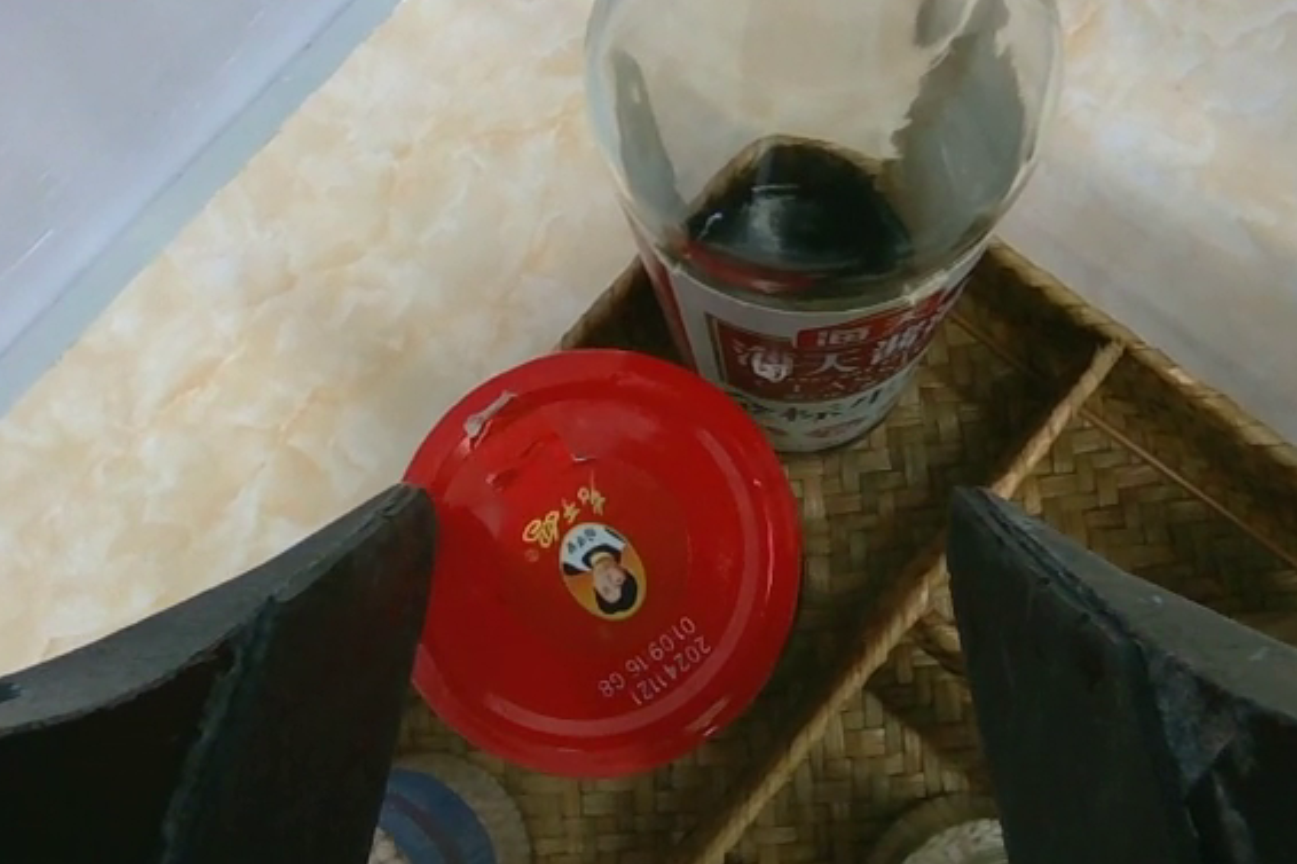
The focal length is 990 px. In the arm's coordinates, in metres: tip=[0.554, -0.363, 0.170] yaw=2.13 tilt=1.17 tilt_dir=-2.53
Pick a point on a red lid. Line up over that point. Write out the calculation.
Red lid: at (599, 468)
Where the gripper would land: (685, 516)
Error right in the picture ≈ -0.013 m
Error up in the picture ≈ 0.007 m
Picture right, in the arm's axes = (cos(yaw), sin(yaw)) = (cos(2.13), sin(2.13)) = (-0.531, 0.848)
Picture up, in the arm's axes = (-sin(yaw), cos(yaw)) = (-0.848, -0.531)
Move = error right × picture right + error up × picture up = -0.013 × (-0.531, 0.848) + 0.007 × (-0.848, -0.531) = (0.001, -0.015) m
New position = tip + move = (0.554, -0.363) + (0.001, -0.015) = (0.555, -0.378) m
Distance to move = √(0.001² + (-0.015)²) = 0.015 m
Lined up before moving (within 0.02 m)? 0.015 < 0.02, so yes
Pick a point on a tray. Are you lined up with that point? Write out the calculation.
Tray: at (713, 846)
Where the gripper would land: (685, 516)
Error right in the picture ≈ -0.003 m
Error up in the picture ≈ -0.058 m
Picture right, in the arm's axes = (cos(yaw), sin(yaw)) = (cos(2.13), sin(2.13)) = (-0.531, 0.848)
Picture up, in the arm's axes = (-sin(yaw), cos(yaw)) = (-0.848, -0.531)
Move = error right × picture right + error up × picture up = -0.003 × (-0.531, 0.848) + (-0.058) × (-0.848, -0.531) = (0.051, 0.028) m
New position = tip + move = (0.554, -0.363) + (0.051, 0.028) = (0.605, -0.335) m
Distance to move = √(0.051² + 0.028²) = 0.058 m
Lined up (within 0.02 m)? 0.058 ≥ 0.02, so no
